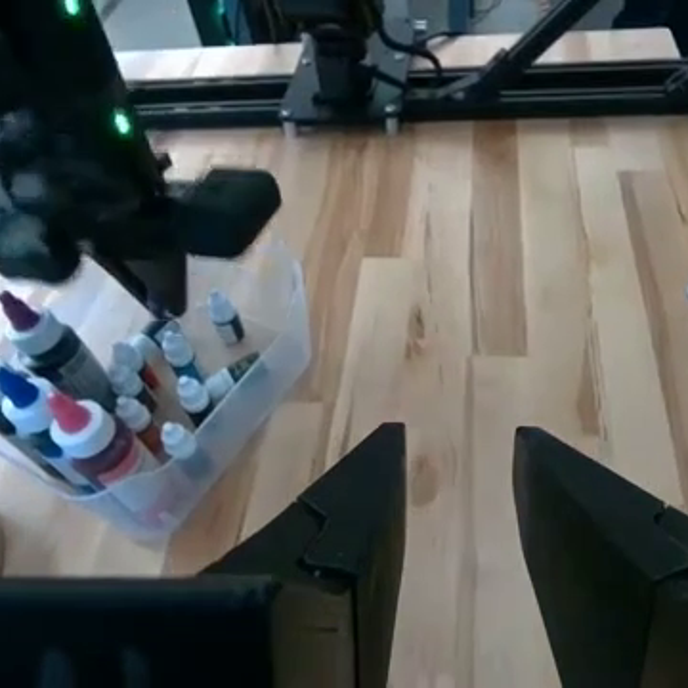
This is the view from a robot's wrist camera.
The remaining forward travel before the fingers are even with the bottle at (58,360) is 25.1 centimeters.
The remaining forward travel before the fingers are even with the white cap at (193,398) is 27.5 centimeters.
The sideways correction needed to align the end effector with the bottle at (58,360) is 22.7 centimeters left.
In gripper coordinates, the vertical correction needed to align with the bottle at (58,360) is 7.8 centimeters down.
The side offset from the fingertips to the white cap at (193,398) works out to 15.6 centimeters left.
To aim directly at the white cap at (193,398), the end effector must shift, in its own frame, down.
